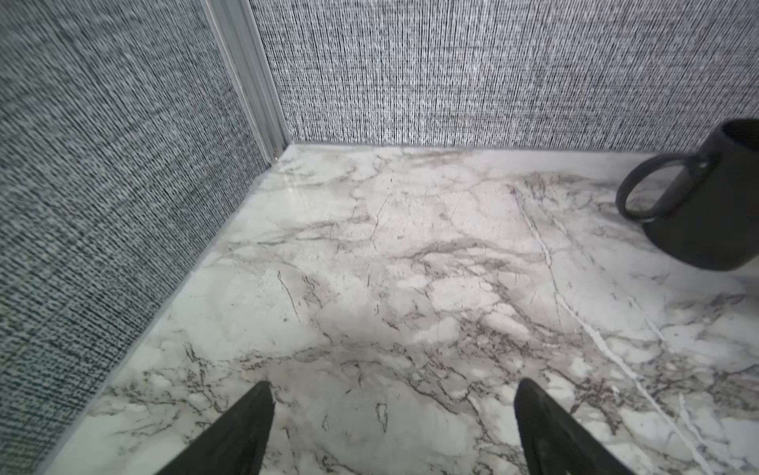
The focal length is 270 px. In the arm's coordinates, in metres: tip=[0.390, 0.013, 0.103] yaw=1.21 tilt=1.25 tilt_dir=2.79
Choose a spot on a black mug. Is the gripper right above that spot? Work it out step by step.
Black mug: at (702, 220)
Spot straight below the gripper: (392, 447)
Error right in the image ≈ 0.264 m
Error up in the image ≈ 0.137 m
Image right, in the arm's axes = (cos(yaw), sin(yaw)) = (cos(1.21), sin(1.21)) = (0.353, 0.936)
Image up, in the arm's axes = (-sin(yaw), cos(yaw)) = (-0.936, 0.353)
Move = error right × image right + error up × image up = 0.264 × (0.353, 0.936) + 0.137 × (-0.936, 0.353) = (-0.035, 0.295) m
Goal = tip + move = (0.390, 0.013) + (-0.035, 0.295) = (0.355, 0.308) m
Distance to move = √((-0.035)² + 0.295²) = 0.297 m
Lined up (within 0.02 m)? 0.297 ≥ 0.02, so no
